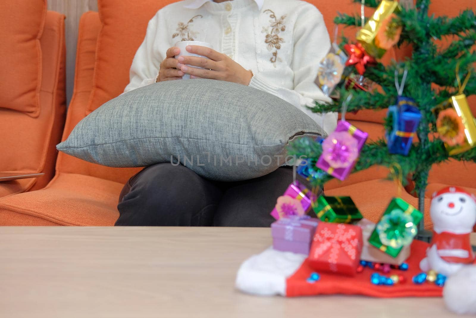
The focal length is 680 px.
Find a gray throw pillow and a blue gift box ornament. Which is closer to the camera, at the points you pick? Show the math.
Gray throw pillow: pixel (192, 128), depth ≈ 98.3 cm
Blue gift box ornament: pixel (402, 125), depth ≈ 64.3 cm
Compare the depths: 64.3 < 98.3
Closer: blue gift box ornament
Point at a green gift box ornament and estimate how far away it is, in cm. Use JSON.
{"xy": [396, 227], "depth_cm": 64.5}
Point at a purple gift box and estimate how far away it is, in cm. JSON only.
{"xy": [360, 143], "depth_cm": 66.6}
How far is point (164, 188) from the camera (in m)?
1.012
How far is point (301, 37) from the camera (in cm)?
139.7
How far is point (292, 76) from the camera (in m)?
1.409
